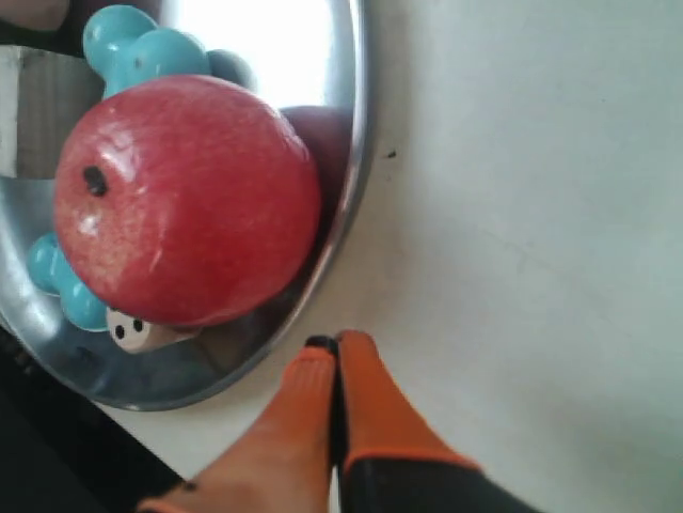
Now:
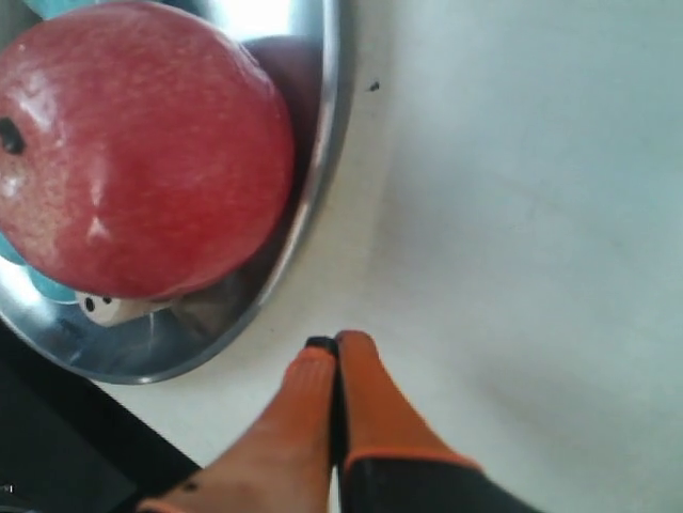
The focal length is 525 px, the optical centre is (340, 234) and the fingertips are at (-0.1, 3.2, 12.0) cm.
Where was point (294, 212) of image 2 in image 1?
[318, 257]
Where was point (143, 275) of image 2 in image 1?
[191, 302]
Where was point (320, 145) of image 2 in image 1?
[345, 201]
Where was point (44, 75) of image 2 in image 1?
[132, 134]
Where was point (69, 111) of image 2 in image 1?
[152, 165]
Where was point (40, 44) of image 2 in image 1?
[129, 109]
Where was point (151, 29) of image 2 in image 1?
[218, 102]
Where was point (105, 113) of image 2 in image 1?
[180, 168]
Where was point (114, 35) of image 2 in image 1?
[190, 106]
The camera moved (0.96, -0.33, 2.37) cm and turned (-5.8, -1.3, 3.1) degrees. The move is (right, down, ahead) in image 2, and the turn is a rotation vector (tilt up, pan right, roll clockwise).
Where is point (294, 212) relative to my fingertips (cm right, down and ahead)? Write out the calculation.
Match in image 1: (318, 257)
Lens distortion: small
Without the rotation = (318, 257) rotated by (5.8, 1.3, -3.1) degrees = (330, 205)
Parallax in x = 330 - 294 = 36 px
Pixels from centre = 330 - 340 = -10 px
Depth = (focal length * move right - pixels from centre * move ahead) / parallax = (525 * 0.96 - (-10) * 2.37) / 36 = (504 - (-23.7)) / 36 = 527.7 / 36 = 14.7 cm
Right of the camera = (x - centre x) * depth / focal length = (294 - 340) * 14.7 / 525 = -1.3 cm
Down from the camera = (y - centre y) * depth / focal length = (212 - 234) * 14.7 / 525 = -0.6 cm
Offset = (right, down, depth) - fingertips = (-1.3, -0.6, 14.7) - (-0.1, 3.2, 12.0) = (-1.2, -3.8, 2.7) cm
Would the fingertips close on that exact spot? no
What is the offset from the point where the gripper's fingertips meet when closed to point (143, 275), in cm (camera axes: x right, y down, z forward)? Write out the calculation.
Match in image 1: (191, 302)
Lens distortion: small
Without the rotation = (191, 302) rotated by (5.8, 1.3, -3.1) degrees = (207, 256)
Parallax in x = 207 - 143 = 64 px
Pixels from centre = 207 - 340 = -133 px
Depth = (focal length * move right - pixels from centre * move ahead) / parallax = (525 * 0.96 - (-133) * 2.37) / 64 = (504 - (-315.21)) / 64 = 819.21 / 64 = 12.8 cm
Right of the camera = (x - centre x) * depth / focal length = (143 - 340) * 12.8 / 525 = -4.8 cm
Down from the camera = (y - centre y) * depth / focal length = (275 - 234) * 12.8 / 525 = 1.0 cm
Offset = (right, down, depth) - fingertips = (-4.8, 1.0, 12.8) - (-0.1, 3.2, 12.0) = (-4.7, -2.2, 0.8) cm
Would the fingertips close on that exact spot? no
